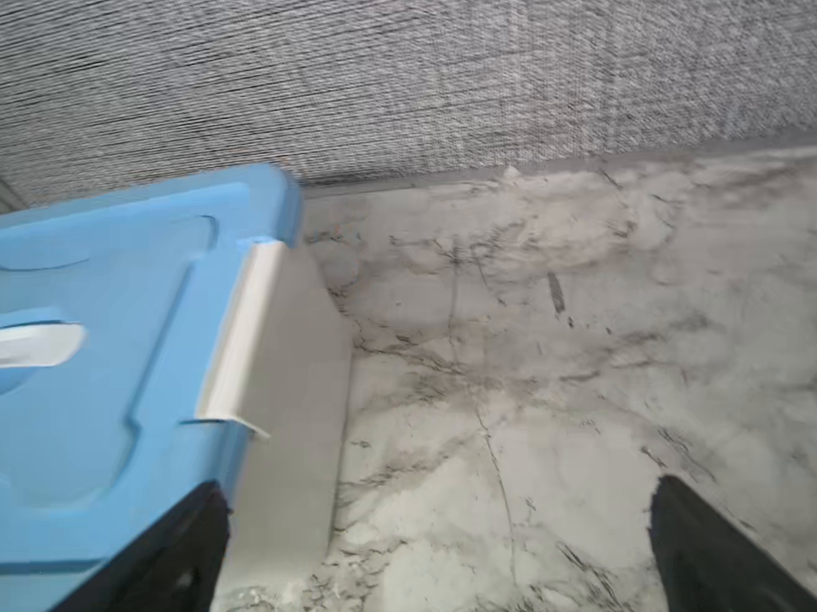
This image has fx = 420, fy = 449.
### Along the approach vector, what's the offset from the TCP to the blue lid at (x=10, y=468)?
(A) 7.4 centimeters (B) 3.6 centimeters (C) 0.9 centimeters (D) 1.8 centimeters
(A) 7.4 centimeters

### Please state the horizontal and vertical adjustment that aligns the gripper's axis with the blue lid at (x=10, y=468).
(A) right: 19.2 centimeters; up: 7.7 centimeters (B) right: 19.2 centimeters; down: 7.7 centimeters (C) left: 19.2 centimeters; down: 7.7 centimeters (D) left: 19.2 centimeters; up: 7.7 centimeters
(C) left: 19.2 centimeters; down: 7.7 centimeters

